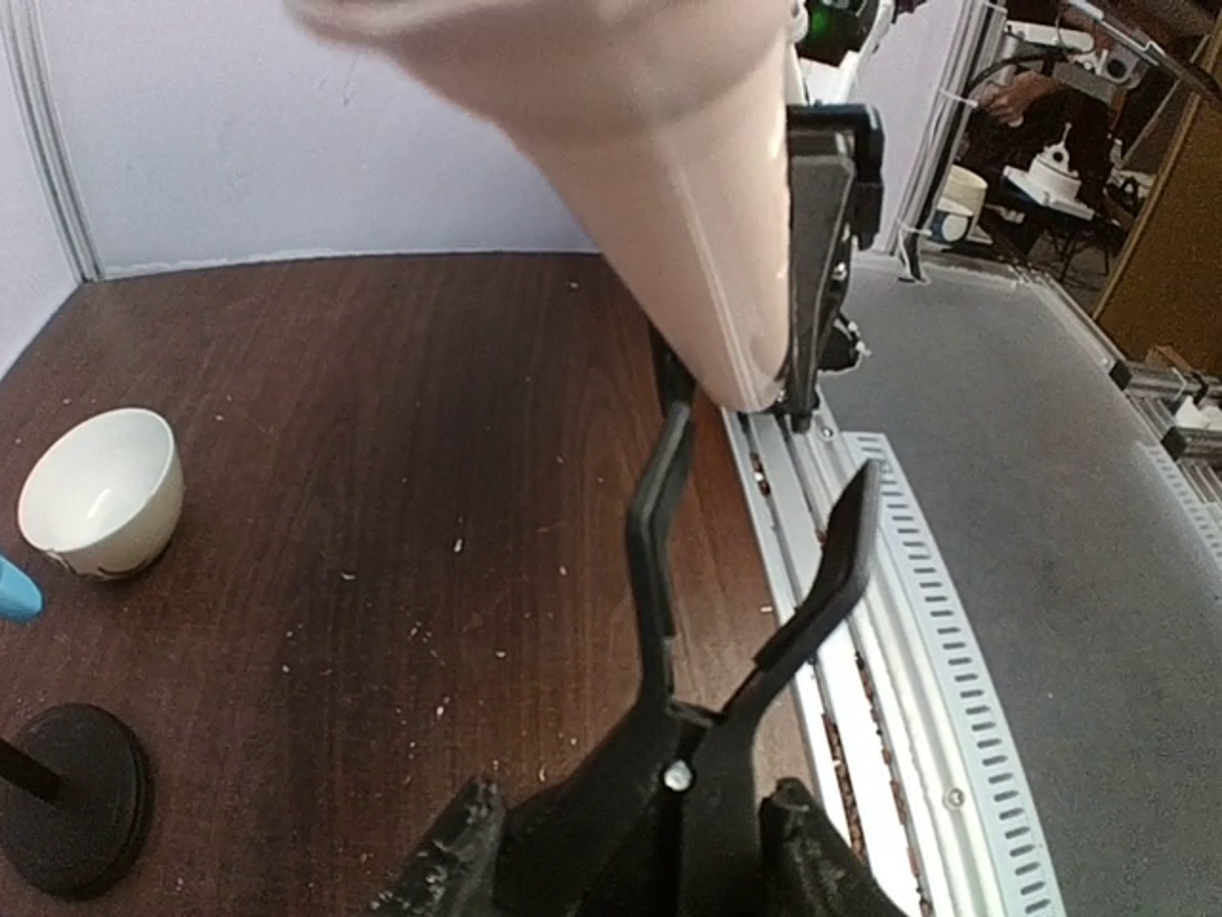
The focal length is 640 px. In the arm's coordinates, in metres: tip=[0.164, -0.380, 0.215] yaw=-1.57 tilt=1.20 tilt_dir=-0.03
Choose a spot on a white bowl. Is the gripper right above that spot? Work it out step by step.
White bowl: pixel (100, 507)
Going straight down, the gripper lands at: (634, 811)
Error right in the image: about -0.342 m
Error up in the image: about 0.185 m
Image right, in the arm's axes = (cos(yaw), sin(yaw)) = (cos(-1.57), sin(-1.57)) = (0.001, -1.000)
Image up, in the arm's axes = (-sin(yaw), cos(yaw)) = (1.000, 0.001)
Move = error right * image right + error up * image up = -0.342 * (0.001, -1.000) + 0.185 * (1.000, 0.001) = (0.185, 0.342) m
Target = tip + move = (0.164, -0.380) + (0.185, 0.342) = (0.349, -0.038) m
Distance to move = sqrt(0.185^2 + 0.342^2) = 0.389 m
Lined up (within 0.02 m)? 0.389 >= 0.02, so no
